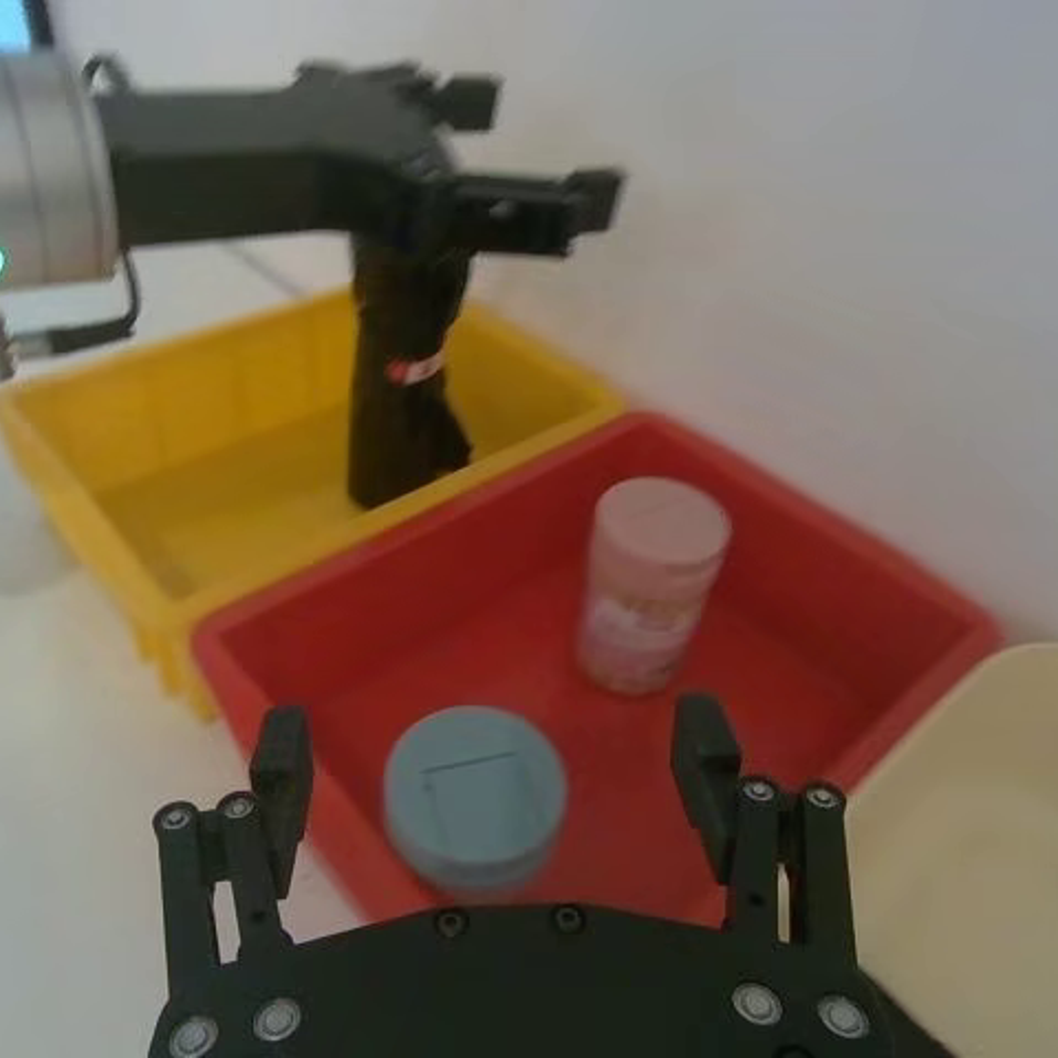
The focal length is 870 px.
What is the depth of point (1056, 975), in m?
0.293
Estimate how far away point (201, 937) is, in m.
0.127
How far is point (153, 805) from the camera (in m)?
0.319
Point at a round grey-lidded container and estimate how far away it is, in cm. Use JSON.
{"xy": [477, 781], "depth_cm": 23.7}
